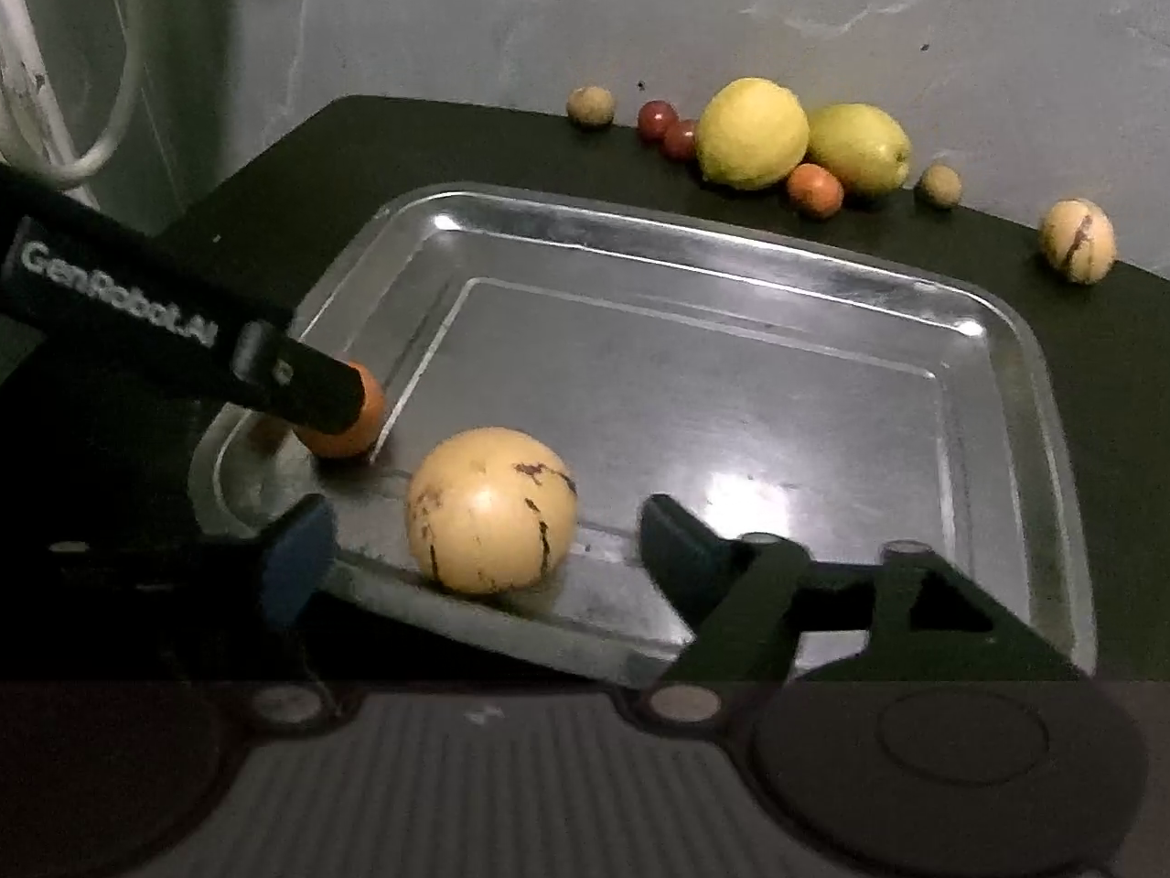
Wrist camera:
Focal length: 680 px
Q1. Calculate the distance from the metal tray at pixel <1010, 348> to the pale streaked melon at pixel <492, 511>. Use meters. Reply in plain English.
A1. The straight-line distance between the metal tray at pixel <1010, 348> and the pale streaked melon at pixel <492, 511> is 0.237 m.

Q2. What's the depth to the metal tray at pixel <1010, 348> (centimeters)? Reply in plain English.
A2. From where the picture was taken, the metal tray at pixel <1010, 348> is about 23.2 cm away.

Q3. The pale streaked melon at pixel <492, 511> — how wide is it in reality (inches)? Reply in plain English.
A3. The width across the pale streaked melon at pixel <492, 511> works out to 1.8 in.

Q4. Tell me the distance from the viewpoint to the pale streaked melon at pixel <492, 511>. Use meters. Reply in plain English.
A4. The estimated depth of the pale streaked melon at pixel <492, 511> from the camera is 0.169 m.

